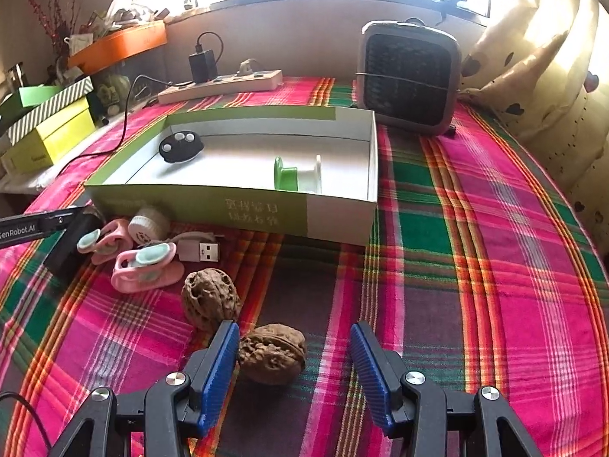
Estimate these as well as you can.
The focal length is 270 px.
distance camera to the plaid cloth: 6 inches.
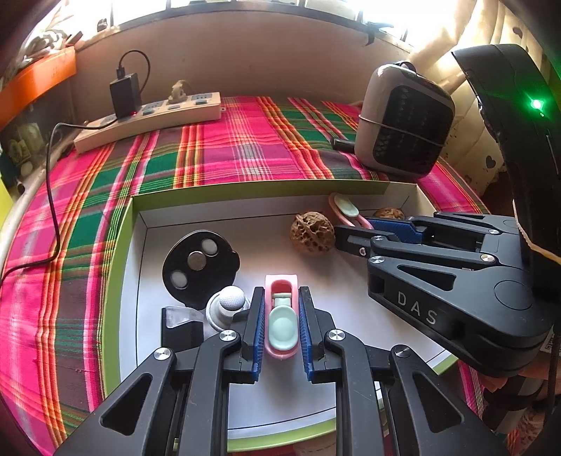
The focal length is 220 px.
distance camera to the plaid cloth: 10 inches.
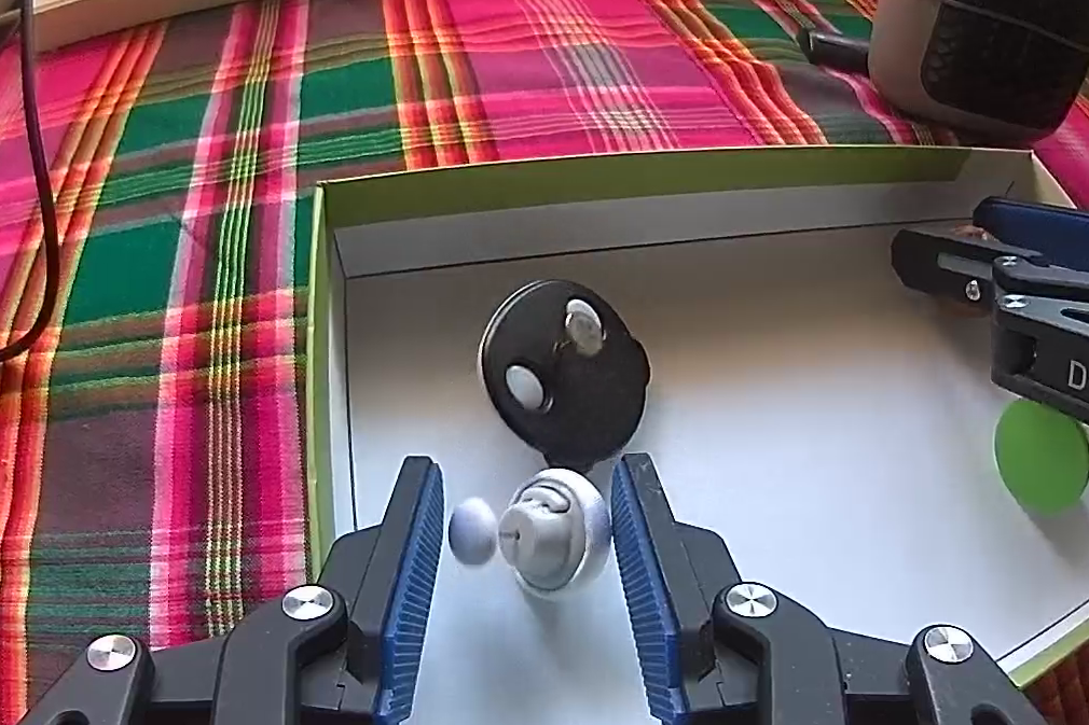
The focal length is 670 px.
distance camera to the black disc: 6 inches.
